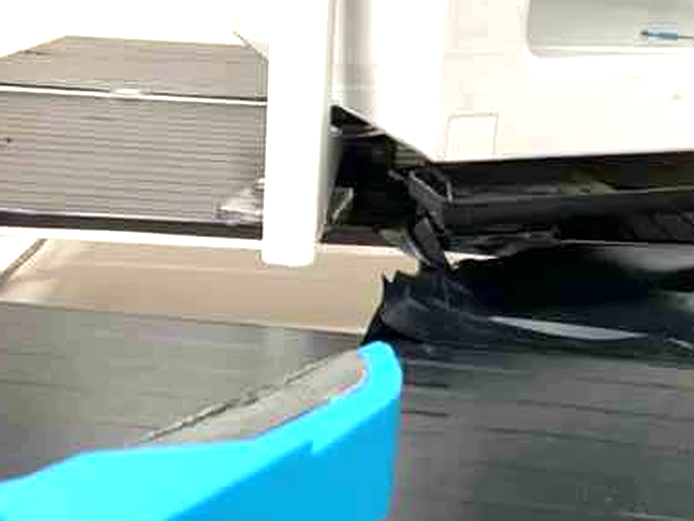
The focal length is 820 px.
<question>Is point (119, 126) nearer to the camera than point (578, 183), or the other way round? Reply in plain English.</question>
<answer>Between point (578, 183) and point (119, 126), the one more in the foreground is point (578, 183).</answer>
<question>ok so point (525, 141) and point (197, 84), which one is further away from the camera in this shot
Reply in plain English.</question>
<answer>Between point (525, 141) and point (197, 84), the more distant from the lens is point (197, 84).</answer>
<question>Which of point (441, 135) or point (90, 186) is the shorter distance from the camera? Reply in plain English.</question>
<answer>Out of point (441, 135) and point (90, 186), closest to the camera is point (441, 135).</answer>
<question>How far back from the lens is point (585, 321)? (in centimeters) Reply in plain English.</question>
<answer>In camera coordinates, point (585, 321) has a depth of 31.0 cm.</answer>
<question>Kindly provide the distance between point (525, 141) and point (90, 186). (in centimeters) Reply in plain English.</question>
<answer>Straight-line distance, point (525, 141) to point (90, 186): 23.8 cm.</answer>
